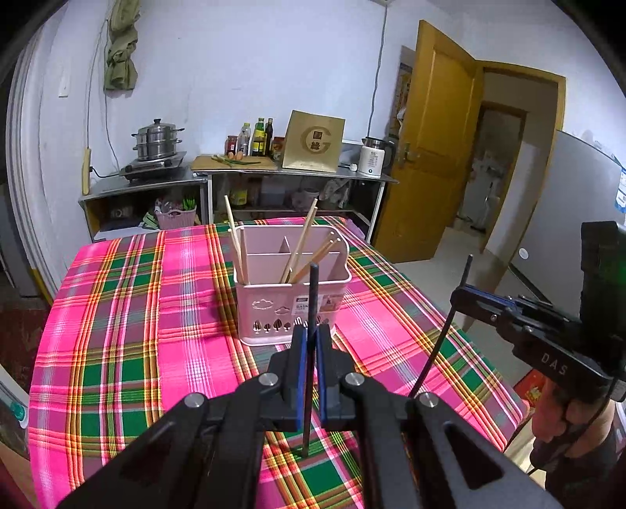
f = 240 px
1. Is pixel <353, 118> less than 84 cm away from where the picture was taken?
no
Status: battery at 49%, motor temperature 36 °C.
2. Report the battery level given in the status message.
The battery is at 49%.
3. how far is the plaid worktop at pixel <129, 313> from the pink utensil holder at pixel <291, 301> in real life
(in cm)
28.2
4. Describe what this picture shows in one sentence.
A black gripper reaches over a table with a bright plaid tablecloth and a pink utensil holder, in a room with a cooking pot, bottles and a kettle along the back wall and an open door on the right.
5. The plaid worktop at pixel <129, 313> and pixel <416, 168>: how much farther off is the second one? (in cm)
112.3
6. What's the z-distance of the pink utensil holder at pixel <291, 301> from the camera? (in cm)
29.5
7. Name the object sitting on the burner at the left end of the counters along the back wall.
A metal cooking pot
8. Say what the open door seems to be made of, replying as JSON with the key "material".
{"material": "wood"}
